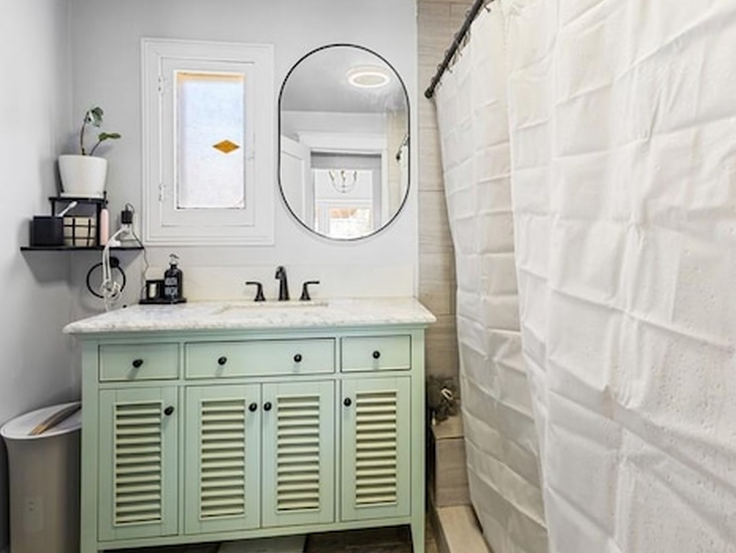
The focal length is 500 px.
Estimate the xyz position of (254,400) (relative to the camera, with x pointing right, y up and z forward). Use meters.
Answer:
(-0.42, -0.47, 1.91)

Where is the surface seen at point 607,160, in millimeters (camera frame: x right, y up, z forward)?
(410, 198, 818)

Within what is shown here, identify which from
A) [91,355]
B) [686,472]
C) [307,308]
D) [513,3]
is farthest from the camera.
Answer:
[307,308]

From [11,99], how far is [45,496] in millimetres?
1508

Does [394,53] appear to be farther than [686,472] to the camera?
Yes

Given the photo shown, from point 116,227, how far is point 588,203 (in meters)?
2.26

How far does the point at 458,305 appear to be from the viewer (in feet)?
6.47

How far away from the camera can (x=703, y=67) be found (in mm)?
600

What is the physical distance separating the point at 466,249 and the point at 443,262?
0.72 meters

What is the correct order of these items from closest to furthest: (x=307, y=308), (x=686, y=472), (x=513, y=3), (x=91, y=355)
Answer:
(x=686, y=472)
(x=513, y=3)
(x=91, y=355)
(x=307, y=308)

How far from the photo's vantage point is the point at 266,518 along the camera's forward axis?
6.28 feet

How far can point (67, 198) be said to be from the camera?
7.53 ft

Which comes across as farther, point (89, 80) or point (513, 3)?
point (89, 80)

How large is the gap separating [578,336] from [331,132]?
76.2 inches

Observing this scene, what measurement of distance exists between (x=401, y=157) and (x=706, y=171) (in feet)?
6.62

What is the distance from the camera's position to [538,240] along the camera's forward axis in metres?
1.11

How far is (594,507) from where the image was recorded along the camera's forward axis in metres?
0.85

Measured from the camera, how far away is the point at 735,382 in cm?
56

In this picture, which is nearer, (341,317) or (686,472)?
(686,472)

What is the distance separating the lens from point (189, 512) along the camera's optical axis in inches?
74.7

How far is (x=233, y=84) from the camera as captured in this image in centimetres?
253

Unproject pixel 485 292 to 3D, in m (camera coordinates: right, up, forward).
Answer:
(0.38, -0.05, 1.57)

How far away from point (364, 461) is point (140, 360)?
92 centimetres
